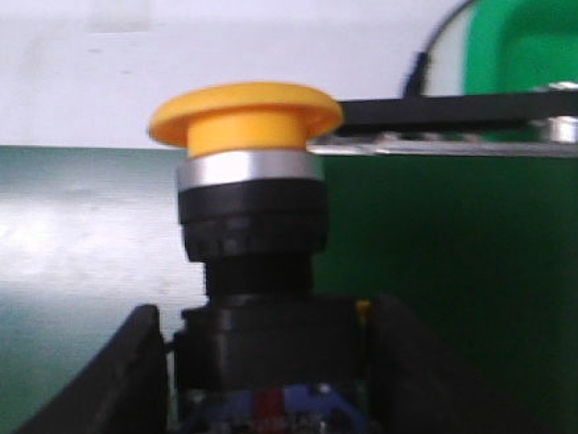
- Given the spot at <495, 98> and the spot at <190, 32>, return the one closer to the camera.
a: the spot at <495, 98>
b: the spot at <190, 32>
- a
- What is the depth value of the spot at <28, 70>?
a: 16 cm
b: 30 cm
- b
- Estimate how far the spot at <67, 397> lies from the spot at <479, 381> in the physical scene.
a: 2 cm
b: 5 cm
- b
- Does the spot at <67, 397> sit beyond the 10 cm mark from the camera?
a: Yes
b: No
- b
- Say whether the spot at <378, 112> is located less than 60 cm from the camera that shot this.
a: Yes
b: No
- a
